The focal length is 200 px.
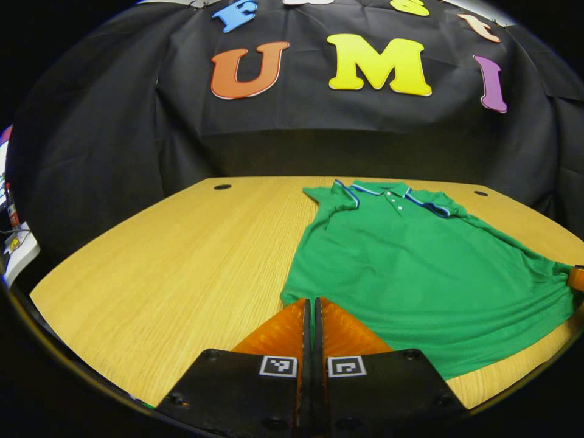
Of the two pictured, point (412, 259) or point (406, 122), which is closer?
point (412, 259)

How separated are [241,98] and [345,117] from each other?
366 mm

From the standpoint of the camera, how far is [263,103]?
1.796 ft

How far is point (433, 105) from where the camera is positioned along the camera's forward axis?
401 mm

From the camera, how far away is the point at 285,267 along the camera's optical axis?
0.716 feet

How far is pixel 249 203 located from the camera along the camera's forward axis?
1.353ft

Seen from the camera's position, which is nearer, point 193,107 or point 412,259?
point 412,259

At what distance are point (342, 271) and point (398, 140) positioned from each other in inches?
20.87

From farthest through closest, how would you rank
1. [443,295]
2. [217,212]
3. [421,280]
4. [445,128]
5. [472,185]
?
[472,185]
[445,128]
[217,212]
[421,280]
[443,295]

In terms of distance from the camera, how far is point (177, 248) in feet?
0.838

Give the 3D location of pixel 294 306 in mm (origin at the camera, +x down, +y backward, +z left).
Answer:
(71, -127, 0)

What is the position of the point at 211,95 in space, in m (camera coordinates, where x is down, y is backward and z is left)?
(-0.521, -0.545, 0.320)

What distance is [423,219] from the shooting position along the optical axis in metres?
0.296

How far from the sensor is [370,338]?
3.18 inches

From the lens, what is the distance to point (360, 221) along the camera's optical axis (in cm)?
31.2

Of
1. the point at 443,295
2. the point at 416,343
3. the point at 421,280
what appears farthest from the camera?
the point at 421,280

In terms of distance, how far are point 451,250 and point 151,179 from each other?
929 mm

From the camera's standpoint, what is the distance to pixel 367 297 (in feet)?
0.543

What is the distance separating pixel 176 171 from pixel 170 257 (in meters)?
0.600

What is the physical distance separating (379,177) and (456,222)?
34.9cm

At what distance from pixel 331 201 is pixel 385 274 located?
0.217 metres

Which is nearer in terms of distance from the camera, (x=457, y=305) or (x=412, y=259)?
(x=457, y=305)

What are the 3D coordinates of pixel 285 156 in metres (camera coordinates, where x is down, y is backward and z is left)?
(-0.234, -0.611, 0.025)
